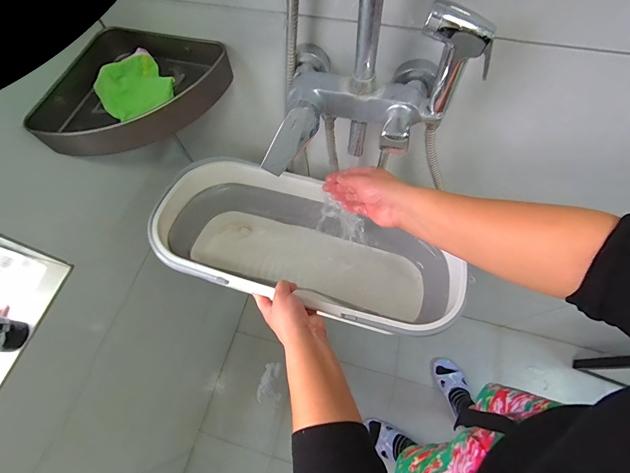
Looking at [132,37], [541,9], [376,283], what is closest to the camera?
[541,9]

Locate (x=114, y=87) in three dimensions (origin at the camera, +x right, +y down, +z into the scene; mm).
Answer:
(-294, -218, 458)

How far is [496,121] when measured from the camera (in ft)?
1.497

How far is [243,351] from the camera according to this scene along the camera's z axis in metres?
1.438

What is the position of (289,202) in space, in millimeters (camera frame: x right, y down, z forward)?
(-56, -73, 675)

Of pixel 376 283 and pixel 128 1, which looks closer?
pixel 128 1

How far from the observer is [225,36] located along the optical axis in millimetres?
454

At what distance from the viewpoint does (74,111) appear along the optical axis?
455 millimetres

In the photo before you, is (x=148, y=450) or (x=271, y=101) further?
(x=148, y=450)

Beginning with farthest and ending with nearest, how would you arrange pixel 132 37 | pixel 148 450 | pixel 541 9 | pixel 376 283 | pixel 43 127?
1. pixel 148 450
2. pixel 376 283
3. pixel 132 37
4. pixel 43 127
5. pixel 541 9

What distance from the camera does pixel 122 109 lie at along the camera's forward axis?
0.457 meters

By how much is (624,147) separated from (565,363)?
1.213 meters

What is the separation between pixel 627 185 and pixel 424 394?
3.661 feet

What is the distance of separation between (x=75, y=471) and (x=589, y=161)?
57.79 inches

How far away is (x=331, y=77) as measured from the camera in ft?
1.332

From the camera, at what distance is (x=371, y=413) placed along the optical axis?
128.2 centimetres

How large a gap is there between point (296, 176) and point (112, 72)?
0.335 meters

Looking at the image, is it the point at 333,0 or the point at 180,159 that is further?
the point at 180,159

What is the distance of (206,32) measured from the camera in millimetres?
455

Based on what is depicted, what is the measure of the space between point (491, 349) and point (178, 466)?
1.440m

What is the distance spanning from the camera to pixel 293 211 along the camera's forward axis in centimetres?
68.6

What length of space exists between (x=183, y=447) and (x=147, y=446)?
0.631ft

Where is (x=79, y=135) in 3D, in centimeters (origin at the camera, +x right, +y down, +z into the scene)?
(-31.2, -13.4, 41.2)
